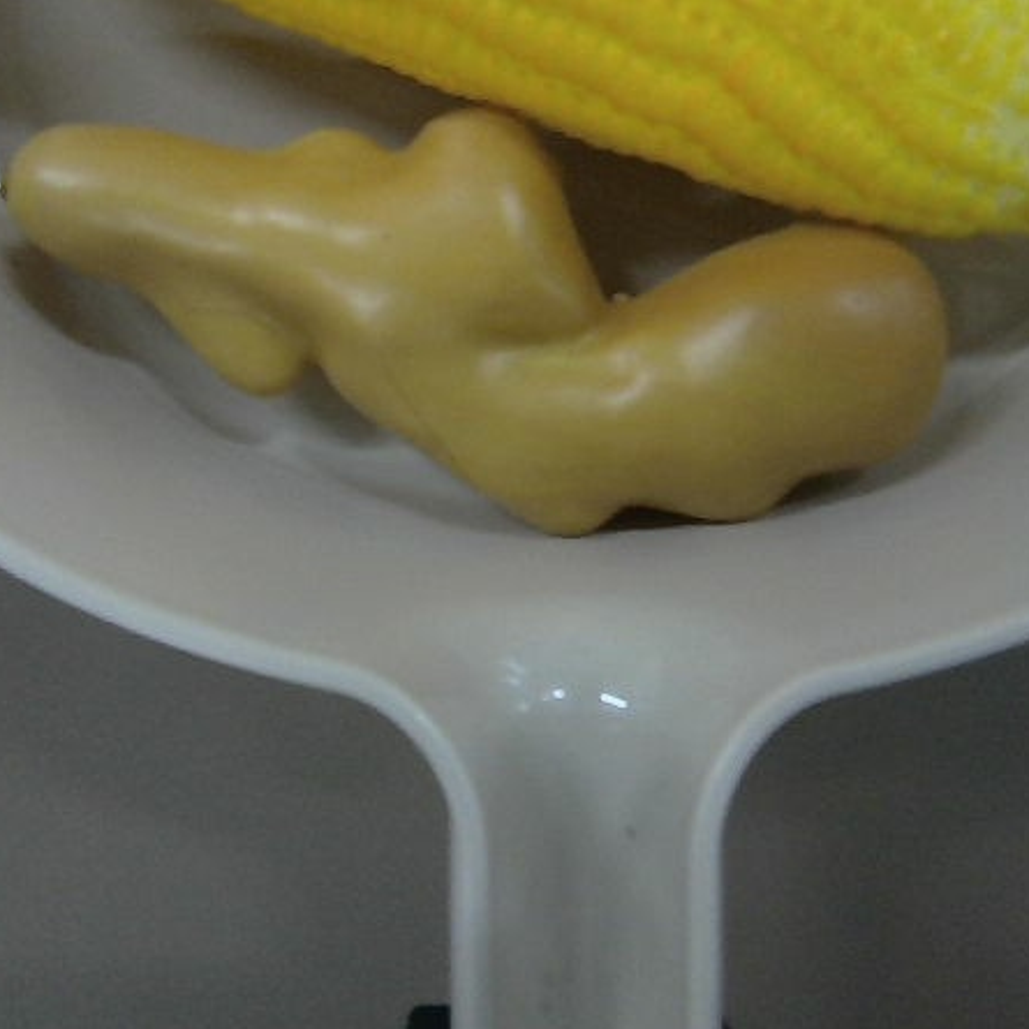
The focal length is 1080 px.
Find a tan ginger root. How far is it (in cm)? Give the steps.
Location: (424, 271)
Edges: (16, 160), (906, 445)
Apparent size = √((906 − 16)² + (445 − 160)²) = 935 px
Physical size ≈ 13.2 cm
Distance from the camera = focal length × physical size ÷ apparent size = 1080 × 13.2 ÷ 935 = 15.2 cm
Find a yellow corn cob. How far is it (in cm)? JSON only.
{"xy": [896, 75], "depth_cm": 13.9}
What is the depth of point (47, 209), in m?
0.151
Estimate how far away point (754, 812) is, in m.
0.204
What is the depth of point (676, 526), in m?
0.161
